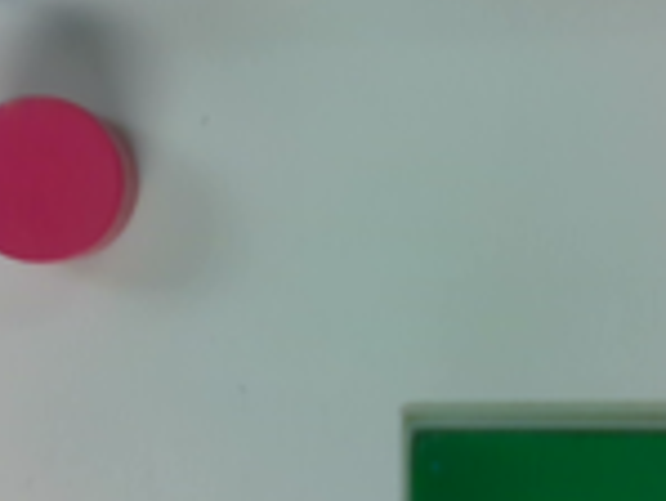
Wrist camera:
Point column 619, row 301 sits 31.4 cm from the camera.
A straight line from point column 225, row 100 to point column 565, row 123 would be 7.8 cm long.
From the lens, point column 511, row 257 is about 31.3 cm away.
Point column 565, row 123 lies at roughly 31.2 cm from the camera.
